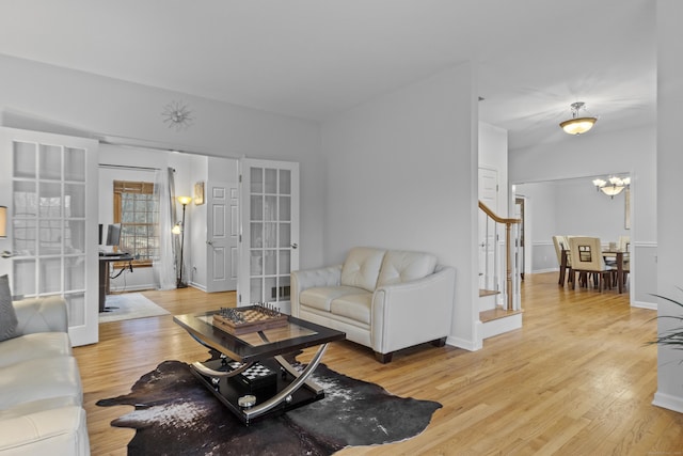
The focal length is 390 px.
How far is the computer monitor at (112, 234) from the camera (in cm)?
601.2
